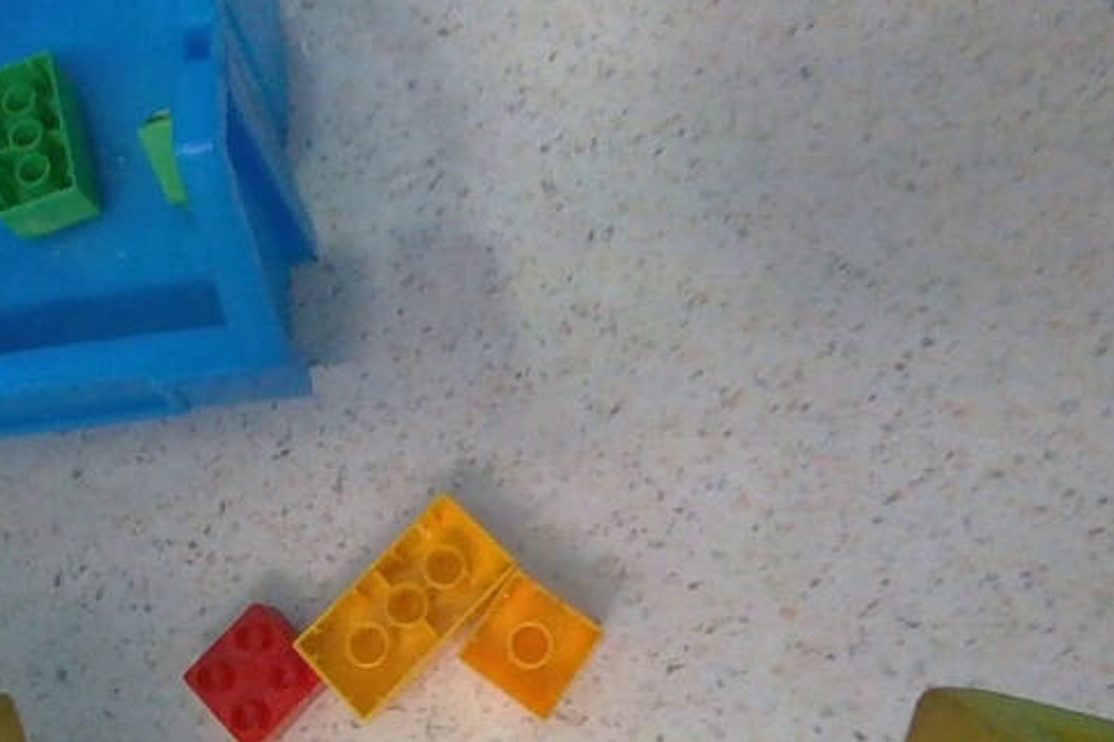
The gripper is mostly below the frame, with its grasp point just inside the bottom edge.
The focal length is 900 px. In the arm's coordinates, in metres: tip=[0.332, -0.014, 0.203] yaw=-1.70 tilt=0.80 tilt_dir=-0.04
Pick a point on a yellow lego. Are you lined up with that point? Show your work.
Yellow lego: pixel (529, 646)
Spot straight below the gripper: (521, 723)
Error right in the picture ≈ 0.003 m
Error up in the picture ≈ 0.021 m
Picture right, in the arm's axes = (cos(yaw), sin(yaw)) = (cos(-1.70), sin(-1.70)) = (-0.129, -0.992)
Picture up, in the arm's axes = (-sin(yaw), cos(yaw)) = (0.992, -0.129)
Move = error right × picture right + error up × picture up = 0.003 × (-0.129, -0.992) + 0.021 × (0.992, -0.129) = (0.020, -0.006) m
Target = tip + move = (0.332, -0.014) + (0.020, -0.006) = (0.352, -0.020) m
Length of the move = √(0.020² + (-0.006)²) = 0.021 m
Lined up (within 0.02 m)? 0.021 ≥ 0.02, so no
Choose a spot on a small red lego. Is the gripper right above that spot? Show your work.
Small red lego: pixel (249, 676)
Spot straight below the gripper: (521, 723)
Error right in the picture ≈ -0.080 m
Error up in the picture ≈ 0.014 m
Picture right, in the arm's axes = (cos(yaw), sin(yaw)) = (cos(-1.70), sin(-1.70)) = (-0.129, -0.992)
Picture up, in the arm's axes = (-sin(yaw), cos(yaw)) = (0.992, -0.129)
Move = error right × picture right + error up × picture up = -0.080 × (-0.129, -0.992) + 0.014 × (0.992, -0.129) = (0.024, 0.078) m
Target = tip + move = (0.332, -0.014) + (0.024, 0.078) = (0.356, 0.064) m
Length of the move = √(0.024² + 0.078²) = 0.082 m
Lined up (within 0.02 m)? 0.082 ≥ 0.02, so no
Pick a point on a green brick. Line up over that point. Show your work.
Green brick: pixel (40, 166)
Spot straight below the gripper: (521, 723)
Error right in the picture ≈ -0.168 m
Error up in the picture ≈ 0.192 m
Picture right, in the arm's axes = (cos(yaw), sin(yaw)) = (cos(-1.70), sin(-1.70)) = (-0.129, -0.992)
Picture up, in the arm's axes = (-sin(yaw), cos(yaw)) = (0.992, -0.129)
Move = error right × picture right + error up × picture up = -0.168 × (-0.129, -0.992) + 0.192 × (0.992, -0.129) = (0.212, 0.142) m
Target = tip + move = (0.332, -0.014) + (0.212, 0.142) = (0.544, 0.128) m
Length of the move = √(0.212² + 0.142²) = 0.255 m
Already lined up (within 0.02 m)? 0.255 ≥ 0.02, so no
